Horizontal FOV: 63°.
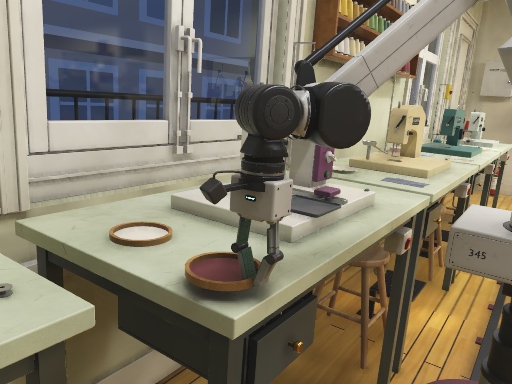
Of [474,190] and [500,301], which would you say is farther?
[474,190]

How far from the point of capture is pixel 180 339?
786 mm

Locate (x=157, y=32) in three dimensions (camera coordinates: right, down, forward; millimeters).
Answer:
(-1904, -3083, 8051)

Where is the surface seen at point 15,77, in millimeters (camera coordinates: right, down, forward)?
(-559, -266, 968)

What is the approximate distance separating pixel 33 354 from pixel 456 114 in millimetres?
3006

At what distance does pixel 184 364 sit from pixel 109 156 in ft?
2.439

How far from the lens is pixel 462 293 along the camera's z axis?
8.321 feet

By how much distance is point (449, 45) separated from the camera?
4357 millimetres

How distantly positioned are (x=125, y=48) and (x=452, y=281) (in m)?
6.786

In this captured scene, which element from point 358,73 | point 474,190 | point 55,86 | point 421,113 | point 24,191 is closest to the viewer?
point 358,73

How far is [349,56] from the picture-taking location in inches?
89.74

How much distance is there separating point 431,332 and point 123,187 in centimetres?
164.7

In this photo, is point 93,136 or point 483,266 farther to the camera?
point 93,136

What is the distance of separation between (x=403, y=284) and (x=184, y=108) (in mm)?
1025

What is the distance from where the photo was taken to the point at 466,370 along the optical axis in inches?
70.28

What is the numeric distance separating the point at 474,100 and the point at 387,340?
206.86 inches

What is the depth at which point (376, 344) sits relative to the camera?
1.933 meters

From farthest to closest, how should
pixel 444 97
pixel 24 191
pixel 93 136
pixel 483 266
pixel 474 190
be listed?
pixel 444 97 → pixel 474 190 → pixel 93 136 → pixel 24 191 → pixel 483 266

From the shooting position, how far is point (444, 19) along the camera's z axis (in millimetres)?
688

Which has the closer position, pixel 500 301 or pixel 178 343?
pixel 178 343

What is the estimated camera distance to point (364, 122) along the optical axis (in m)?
0.597

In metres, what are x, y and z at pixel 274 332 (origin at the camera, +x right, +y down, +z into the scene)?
(0.033, 0.247, 0.732)

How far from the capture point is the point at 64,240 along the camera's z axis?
0.819 m
